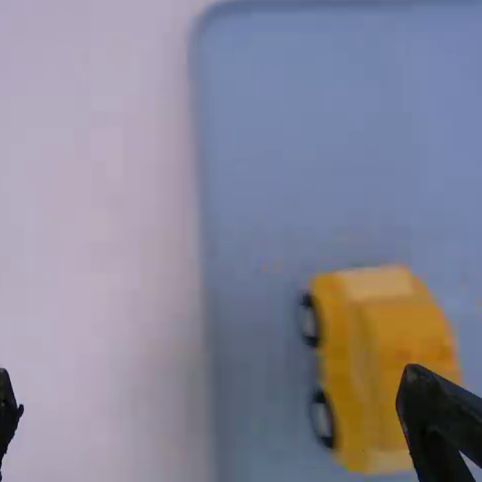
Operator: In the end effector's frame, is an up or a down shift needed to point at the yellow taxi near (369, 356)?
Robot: down
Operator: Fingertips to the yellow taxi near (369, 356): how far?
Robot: approx. 100 mm
